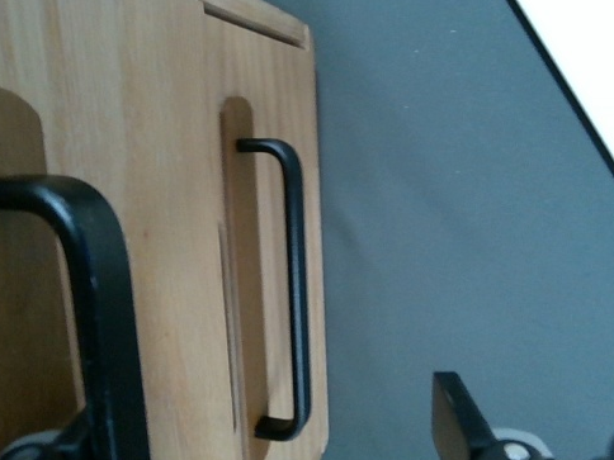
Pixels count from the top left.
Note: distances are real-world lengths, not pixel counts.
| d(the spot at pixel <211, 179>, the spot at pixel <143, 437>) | 13.4 cm. |
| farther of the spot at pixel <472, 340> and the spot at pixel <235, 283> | The spot at pixel <472, 340>. |
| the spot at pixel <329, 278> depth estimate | 39.8 cm. |
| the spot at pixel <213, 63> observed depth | 23.2 cm. |
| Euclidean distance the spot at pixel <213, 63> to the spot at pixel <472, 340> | 26.9 cm. |
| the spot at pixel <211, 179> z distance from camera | 23.3 cm. |
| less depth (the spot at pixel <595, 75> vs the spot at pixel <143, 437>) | The spot at pixel <143, 437>. |
